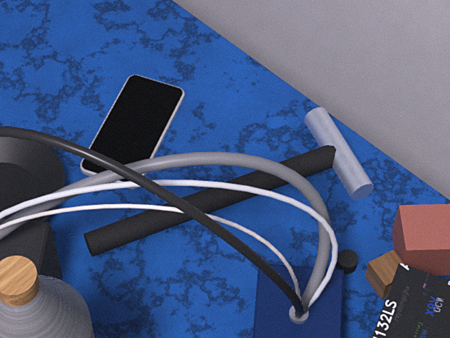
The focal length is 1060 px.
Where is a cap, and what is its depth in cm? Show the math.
Position in the image: (346, 261)
Opposite edges: (345, 273), (349, 249)
Apparent size = sqrt((349 - 345)^2 + (273 - 249)^2) = 24 px
Physical size ≈ 2.4 cm
Depth = focal length * physical size / apparent size = 1060 * 2.4 / 24 = 106.0 cm
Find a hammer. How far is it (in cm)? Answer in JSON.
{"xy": [221, 198], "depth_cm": 108.8}
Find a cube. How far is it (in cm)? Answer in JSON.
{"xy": [382, 272], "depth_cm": 103.2}
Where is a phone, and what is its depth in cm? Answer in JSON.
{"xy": [136, 123], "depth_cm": 115.9}
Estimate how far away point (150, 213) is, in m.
1.073
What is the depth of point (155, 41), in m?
1.239
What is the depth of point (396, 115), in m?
1.538
